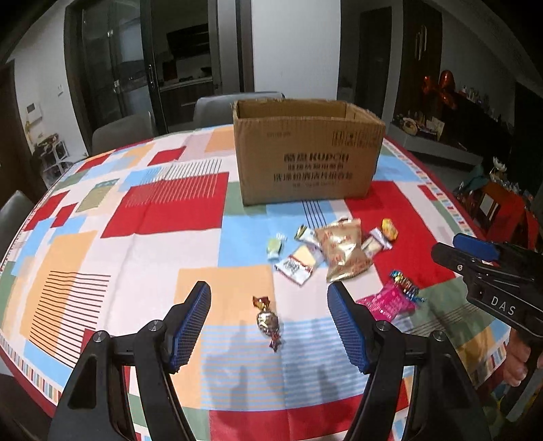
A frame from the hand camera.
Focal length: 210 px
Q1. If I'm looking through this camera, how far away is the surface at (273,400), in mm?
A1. Estimated at 148 millimeters.

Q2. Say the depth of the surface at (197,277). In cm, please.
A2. Close to 25.5 centimeters.

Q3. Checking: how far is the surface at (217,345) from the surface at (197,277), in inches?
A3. Just about 3.8 inches.

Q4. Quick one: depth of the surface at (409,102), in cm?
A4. It's 188.6 centimeters away.

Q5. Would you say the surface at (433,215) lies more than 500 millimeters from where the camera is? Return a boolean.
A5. False

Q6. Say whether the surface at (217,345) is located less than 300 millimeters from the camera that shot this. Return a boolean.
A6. True

